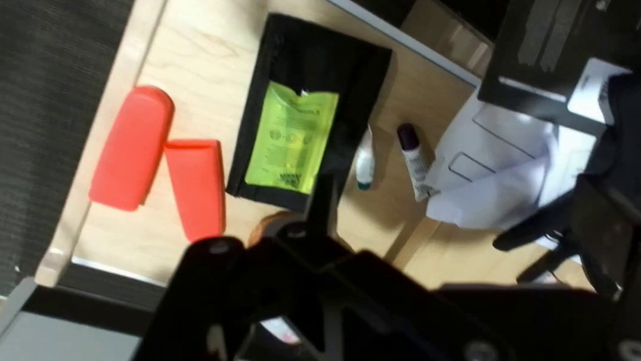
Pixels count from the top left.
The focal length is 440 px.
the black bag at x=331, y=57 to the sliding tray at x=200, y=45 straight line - 4.1 inches
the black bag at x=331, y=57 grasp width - 4.0 inches
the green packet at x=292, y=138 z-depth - 14.7 inches
